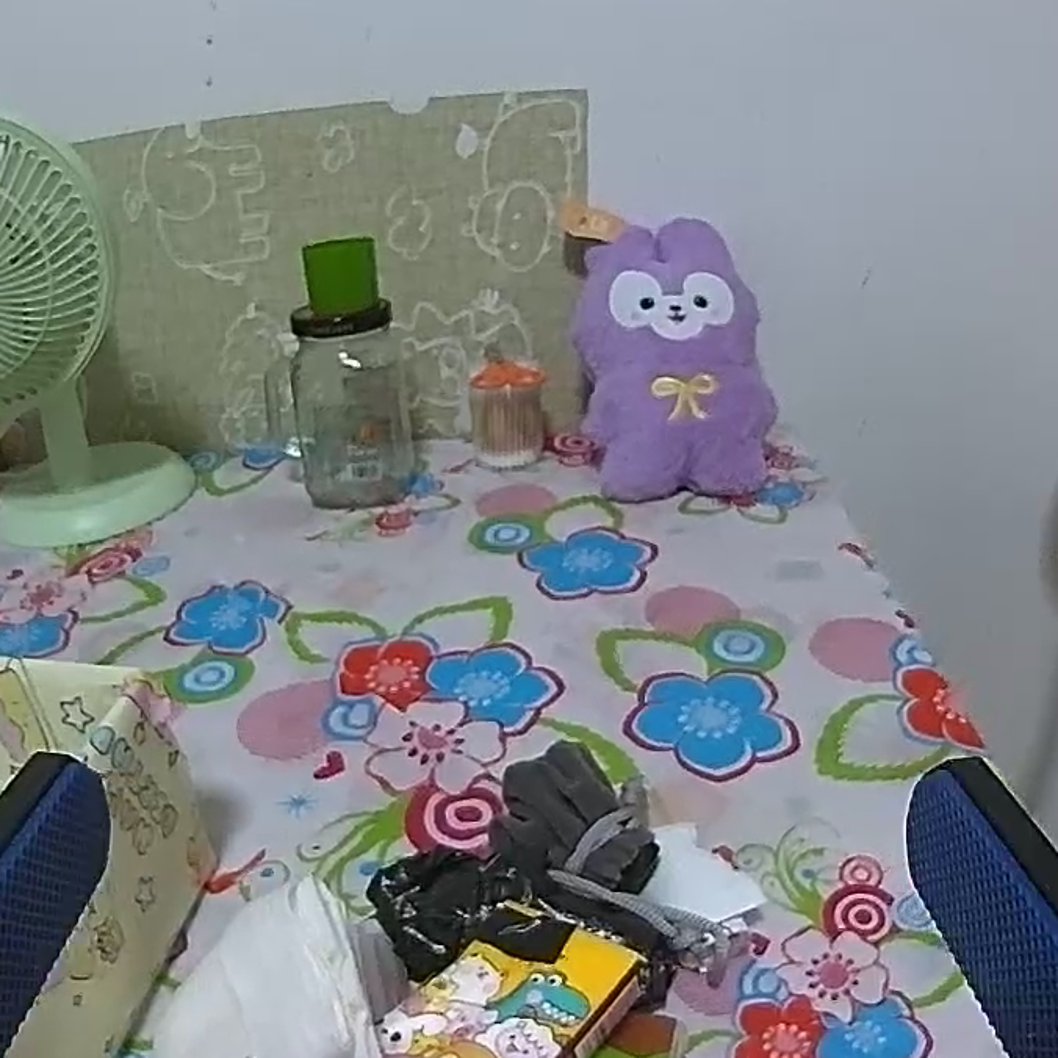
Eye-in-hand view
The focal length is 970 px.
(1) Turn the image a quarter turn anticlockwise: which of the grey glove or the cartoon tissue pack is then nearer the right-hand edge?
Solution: The cartoon tissue pack
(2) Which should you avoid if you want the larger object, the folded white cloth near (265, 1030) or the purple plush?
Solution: The folded white cloth
